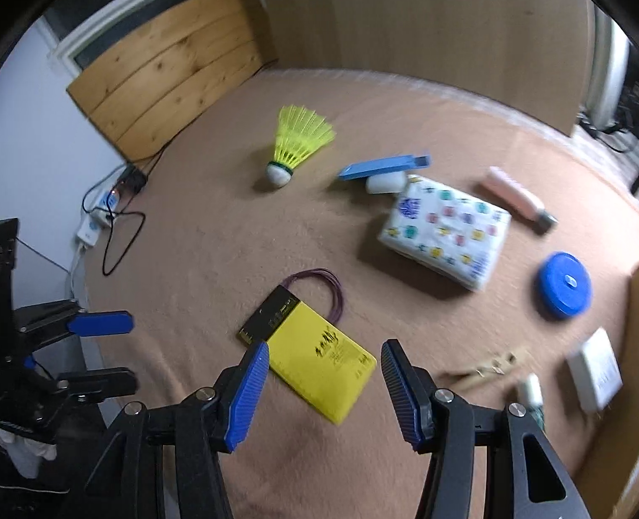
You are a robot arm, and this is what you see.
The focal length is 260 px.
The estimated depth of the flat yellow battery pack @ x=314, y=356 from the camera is 16.0 centimetres.
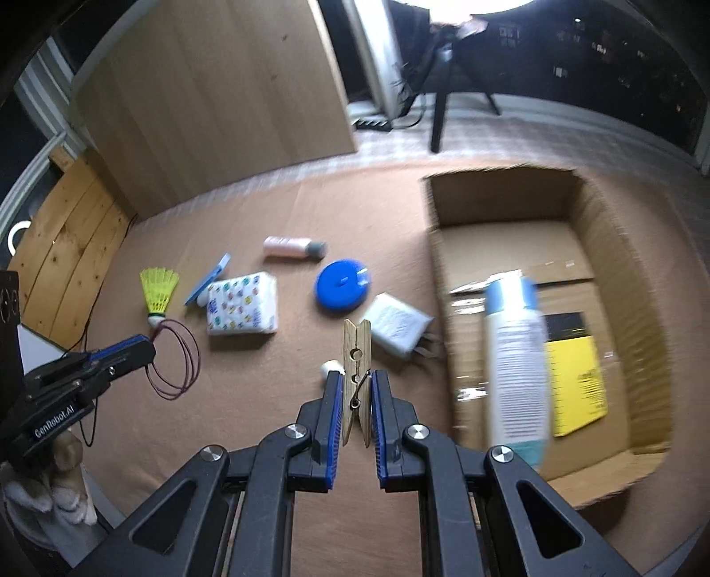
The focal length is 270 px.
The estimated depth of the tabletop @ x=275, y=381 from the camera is 23.3 centimetres.
